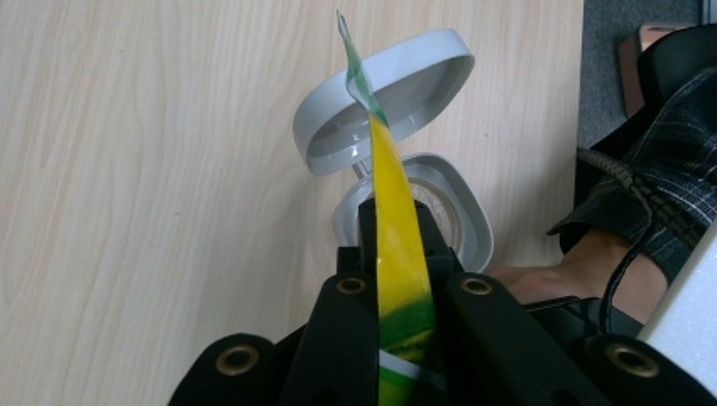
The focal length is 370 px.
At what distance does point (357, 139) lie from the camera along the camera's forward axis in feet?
0.599

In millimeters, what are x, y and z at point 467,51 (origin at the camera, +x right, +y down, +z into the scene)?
(38, -53, 127)

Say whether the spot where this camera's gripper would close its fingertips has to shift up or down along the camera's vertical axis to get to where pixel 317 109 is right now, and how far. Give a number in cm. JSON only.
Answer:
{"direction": "up", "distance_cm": 3.8}

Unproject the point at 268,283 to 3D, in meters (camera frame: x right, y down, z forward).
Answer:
(-0.068, 0.060, 0.276)

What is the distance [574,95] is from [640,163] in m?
0.083

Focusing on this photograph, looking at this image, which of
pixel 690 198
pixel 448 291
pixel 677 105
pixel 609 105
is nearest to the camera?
pixel 448 291

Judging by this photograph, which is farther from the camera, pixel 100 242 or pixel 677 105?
pixel 677 105

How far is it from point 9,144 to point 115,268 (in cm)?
12.2

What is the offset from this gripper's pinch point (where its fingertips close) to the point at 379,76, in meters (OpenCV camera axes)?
(-0.003, -0.048, 0.003)

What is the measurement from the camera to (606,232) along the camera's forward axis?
25.7cm

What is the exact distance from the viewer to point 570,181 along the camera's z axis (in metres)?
0.313

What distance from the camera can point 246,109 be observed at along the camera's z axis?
11.50 inches

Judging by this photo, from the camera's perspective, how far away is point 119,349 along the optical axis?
0.260 metres

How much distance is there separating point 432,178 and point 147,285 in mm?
219

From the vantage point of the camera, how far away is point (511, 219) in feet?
0.995

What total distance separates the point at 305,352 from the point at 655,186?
29.4cm

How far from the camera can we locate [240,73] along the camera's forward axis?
29.5 centimetres

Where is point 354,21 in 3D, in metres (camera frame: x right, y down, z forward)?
(-0.004, -0.155, 0.311)

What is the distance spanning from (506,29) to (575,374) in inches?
13.51

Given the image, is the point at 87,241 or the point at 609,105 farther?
the point at 609,105

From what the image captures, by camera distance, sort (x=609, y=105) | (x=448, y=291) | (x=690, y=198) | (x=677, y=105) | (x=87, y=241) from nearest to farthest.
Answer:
1. (x=448, y=291)
2. (x=690, y=198)
3. (x=87, y=241)
4. (x=677, y=105)
5. (x=609, y=105)

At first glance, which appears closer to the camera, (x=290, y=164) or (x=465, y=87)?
(x=290, y=164)

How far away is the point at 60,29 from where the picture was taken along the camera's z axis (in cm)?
28.5

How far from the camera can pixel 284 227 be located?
28.3 cm

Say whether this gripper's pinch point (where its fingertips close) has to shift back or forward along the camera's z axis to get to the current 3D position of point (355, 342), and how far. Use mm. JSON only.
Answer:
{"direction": "back", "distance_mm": 55}

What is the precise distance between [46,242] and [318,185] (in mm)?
202

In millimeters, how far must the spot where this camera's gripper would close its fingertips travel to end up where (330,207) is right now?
178
